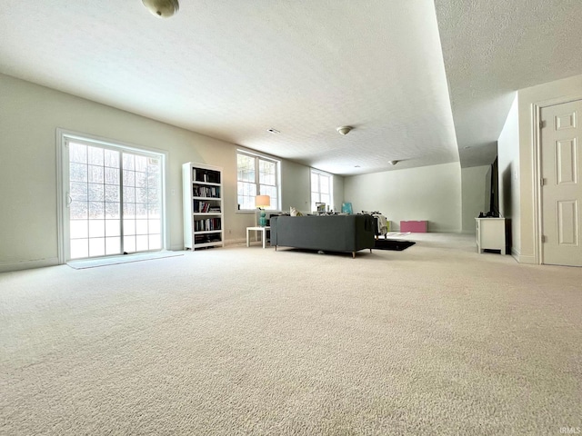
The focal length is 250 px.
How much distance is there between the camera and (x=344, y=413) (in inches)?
31.8

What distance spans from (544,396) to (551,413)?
0.30 ft

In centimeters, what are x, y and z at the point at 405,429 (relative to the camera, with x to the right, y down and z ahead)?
(34, 63, 74)

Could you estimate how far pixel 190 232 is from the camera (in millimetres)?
5055

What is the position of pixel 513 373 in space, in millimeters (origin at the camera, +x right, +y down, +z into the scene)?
(883, 619, 994)

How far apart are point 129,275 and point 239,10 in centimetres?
298

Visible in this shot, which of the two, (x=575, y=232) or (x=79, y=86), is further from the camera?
(x=79, y=86)

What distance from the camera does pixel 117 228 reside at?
442 centimetres

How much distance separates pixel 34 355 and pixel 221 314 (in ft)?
2.95

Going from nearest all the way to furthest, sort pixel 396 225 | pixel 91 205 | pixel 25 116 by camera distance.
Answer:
pixel 25 116, pixel 91 205, pixel 396 225

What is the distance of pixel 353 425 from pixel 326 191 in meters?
9.88

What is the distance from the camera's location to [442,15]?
6.73 ft

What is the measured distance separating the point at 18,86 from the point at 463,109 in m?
6.29

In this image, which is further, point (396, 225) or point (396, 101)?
point (396, 225)

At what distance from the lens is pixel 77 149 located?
13.1 ft

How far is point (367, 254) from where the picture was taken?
4133 millimetres

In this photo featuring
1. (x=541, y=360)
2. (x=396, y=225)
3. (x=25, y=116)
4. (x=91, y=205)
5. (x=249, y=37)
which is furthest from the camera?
(x=396, y=225)

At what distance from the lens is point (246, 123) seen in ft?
16.1

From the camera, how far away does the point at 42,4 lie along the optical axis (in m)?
2.18

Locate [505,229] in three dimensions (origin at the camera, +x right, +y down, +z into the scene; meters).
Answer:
(3.42, 0.18, 4.00)

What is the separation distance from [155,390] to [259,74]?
3.41 meters

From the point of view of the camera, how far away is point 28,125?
343cm

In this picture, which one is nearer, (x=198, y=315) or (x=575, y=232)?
(x=198, y=315)
